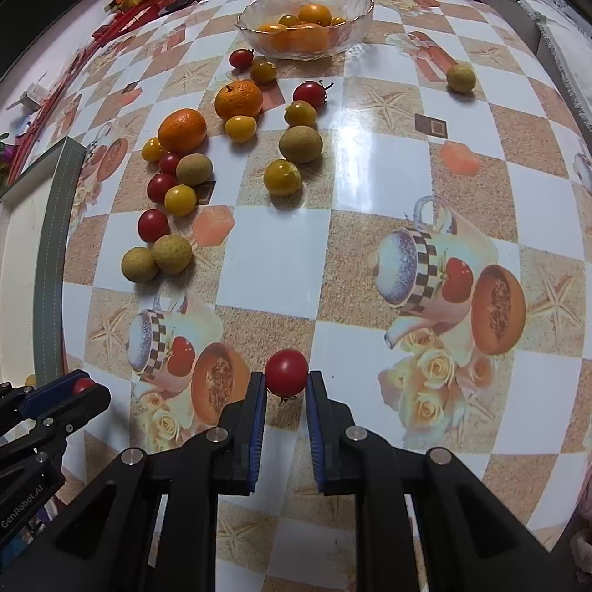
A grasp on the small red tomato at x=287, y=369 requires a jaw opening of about 1.8 cm.
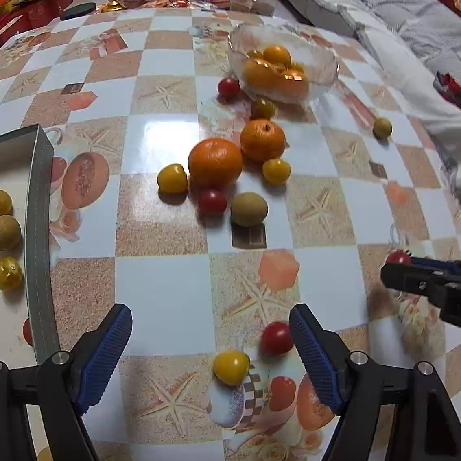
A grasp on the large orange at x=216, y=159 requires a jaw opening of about 3.7 cm.
